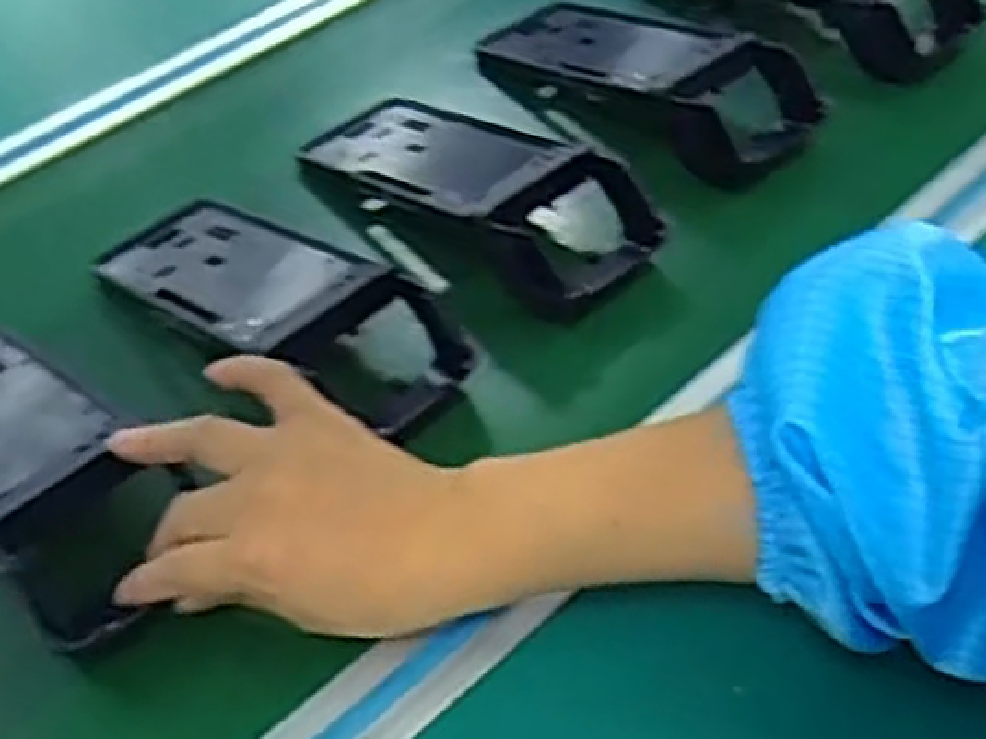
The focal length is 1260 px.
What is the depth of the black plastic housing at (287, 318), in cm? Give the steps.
Endpoints: (119, 244), (458, 398)
True span ≈ 18.3 cm
Span in pixels = √((458 - 119)² + (398 - 244)²) = 372 px
Distance from the camera = focal length × true span / span in pixels = 1260 × 18.3 / 372 = 62.0 cm
